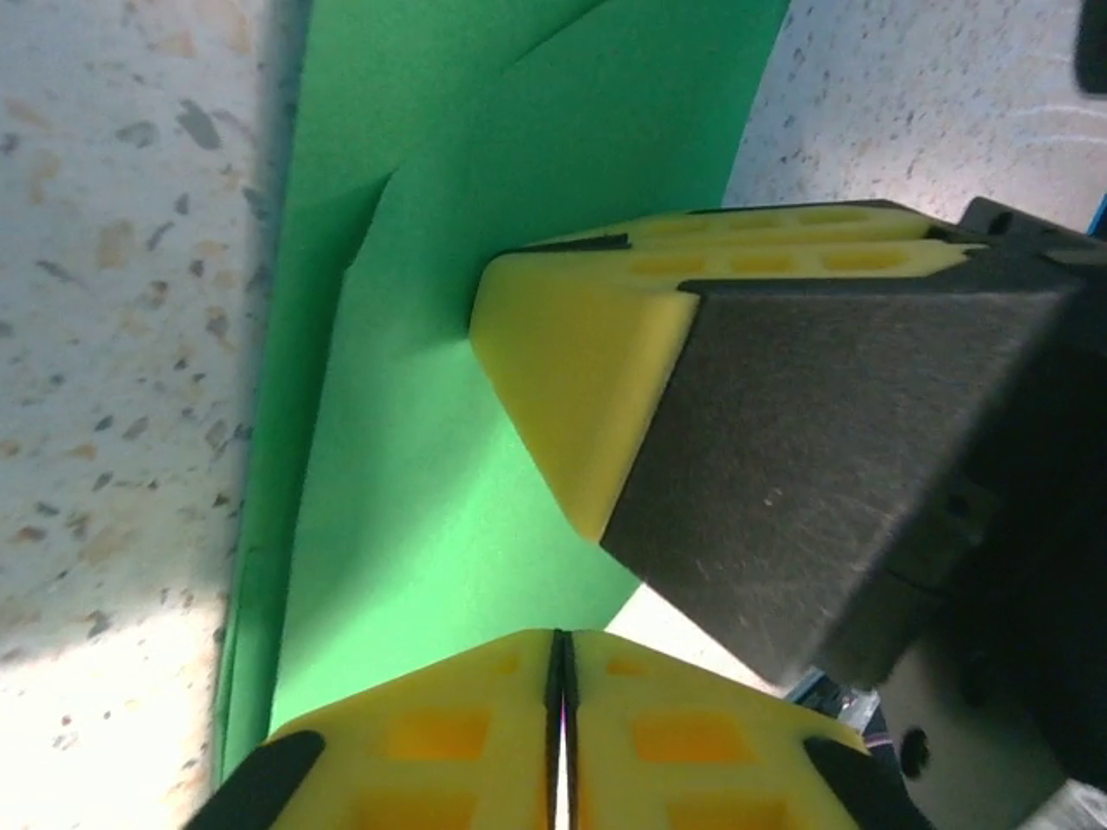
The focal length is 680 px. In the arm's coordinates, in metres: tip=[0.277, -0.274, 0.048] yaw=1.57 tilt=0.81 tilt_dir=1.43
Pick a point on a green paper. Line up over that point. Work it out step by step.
Green paper: pixel (436, 549)
Spot straight below the gripper: (408, 534)
Offset right in the image ~ 0.005 m
Offset up in the image ~ -0.008 m
Image right, in the arm's axes = (cos(yaw), sin(yaw)) = (cos(1.57), sin(1.57)) = (0.001, 1.000)
Image up, in the arm's axes = (-sin(yaw), cos(yaw)) = (-1.000, 0.001)
Move = offset right * image right + offset up * image up = 0.005 * (0.001, 1.000) + (-0.008) * (-1.000, 0.001) = (0.008, 0.005) m
Target = tip + move = (0.277, -0.274) + (0.008, 0.005) = (0.285, -0.269) m
Distance to move = sqrt(0.008**2 + 0.005**2) = 0.009 m
Lined up before the move (within 0.02 m)? 0.009 < 0.02, so yes
